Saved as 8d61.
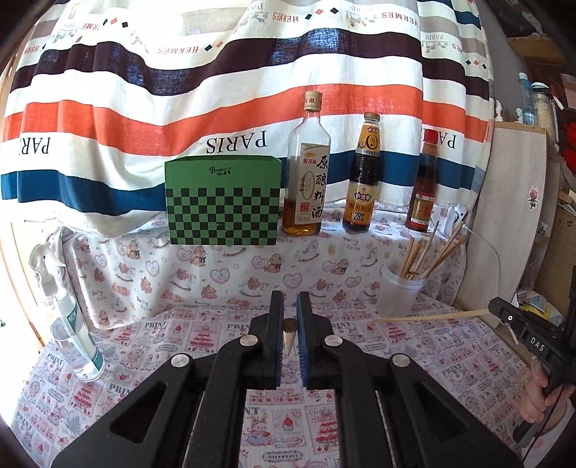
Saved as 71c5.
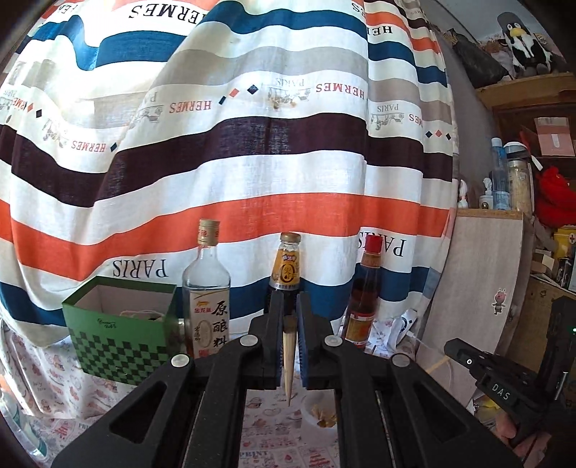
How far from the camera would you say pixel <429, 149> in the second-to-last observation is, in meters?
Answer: Maybe 0.409 m.
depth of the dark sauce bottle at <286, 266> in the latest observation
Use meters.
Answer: 0.348 m, roughly.
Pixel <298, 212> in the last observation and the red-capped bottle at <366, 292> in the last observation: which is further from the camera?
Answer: The farther one is the red-capped bottle at <366, 292> in the last observation.
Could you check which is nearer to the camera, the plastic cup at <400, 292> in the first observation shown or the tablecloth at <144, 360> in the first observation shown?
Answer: That's the tablecloth.
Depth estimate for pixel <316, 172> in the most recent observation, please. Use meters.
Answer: 0.323 m, roughly.
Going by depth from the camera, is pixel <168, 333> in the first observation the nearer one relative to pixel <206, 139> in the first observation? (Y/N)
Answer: Y.
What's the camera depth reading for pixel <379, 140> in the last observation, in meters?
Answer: 0.403 m, roughly.
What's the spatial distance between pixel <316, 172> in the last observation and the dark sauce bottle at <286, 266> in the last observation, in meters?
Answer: Roughly 0.155 m in a straight line.
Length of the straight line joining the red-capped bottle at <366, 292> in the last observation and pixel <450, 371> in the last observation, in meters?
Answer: 0.288 m or so.
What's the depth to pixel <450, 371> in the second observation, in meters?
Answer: Approximately 0.321 m.
